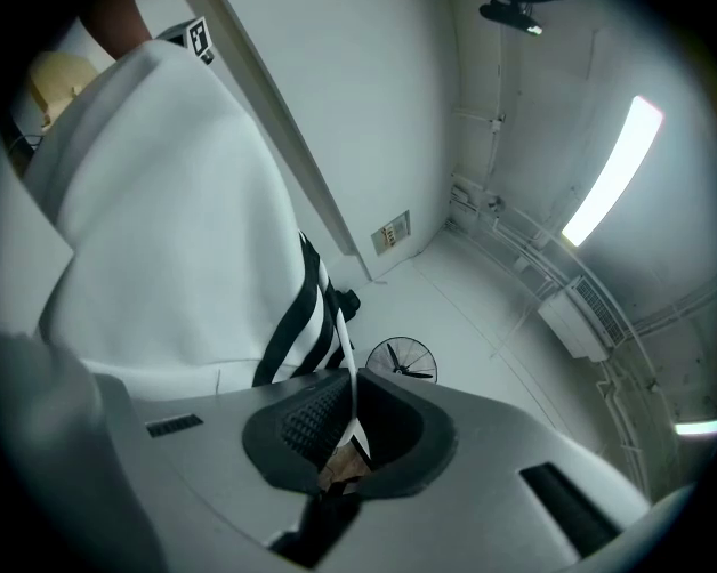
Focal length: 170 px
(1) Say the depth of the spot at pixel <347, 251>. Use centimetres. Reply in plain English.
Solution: From the viewpoint of this photo, the spot at pixel <347, 251> is 208.1 cm away.
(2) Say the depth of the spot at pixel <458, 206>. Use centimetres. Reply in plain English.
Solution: From the viewpoint of this photo, the spot at pixel <458, 206> is 217.9 cm away.
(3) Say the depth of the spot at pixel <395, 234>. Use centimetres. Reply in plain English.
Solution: From the viewpoint of this photo, the spot at pixel <395, 234> is 213.7 cm away.
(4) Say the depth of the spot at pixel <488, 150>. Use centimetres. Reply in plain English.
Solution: From the viewpoint of this photo, the spot at pixel <488, 150> is 123.2 cm away.
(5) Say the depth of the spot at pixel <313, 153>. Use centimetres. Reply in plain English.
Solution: From the viewpoint of this photo, the spot at pixel <313, 153> is 100.0 cm away.
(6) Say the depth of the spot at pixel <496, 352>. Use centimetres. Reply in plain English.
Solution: From the viewpoint of this photo, the spot at pixel <496, 352> is 183.6 cm away.
